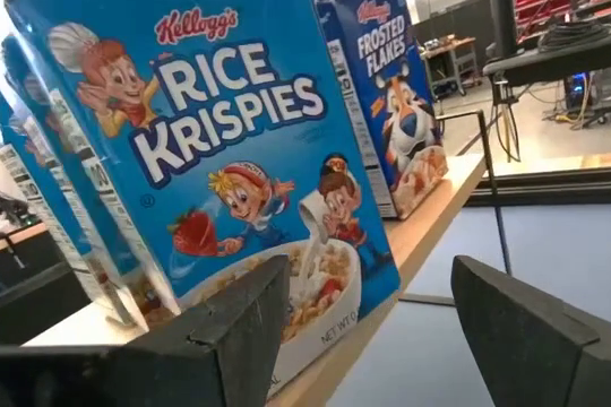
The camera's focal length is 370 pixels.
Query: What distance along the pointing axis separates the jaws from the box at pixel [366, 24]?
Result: Approx. 10.9 cm.
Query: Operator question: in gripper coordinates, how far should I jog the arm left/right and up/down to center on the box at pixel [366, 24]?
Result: Right 0.4 cm and up 7.9 cm.
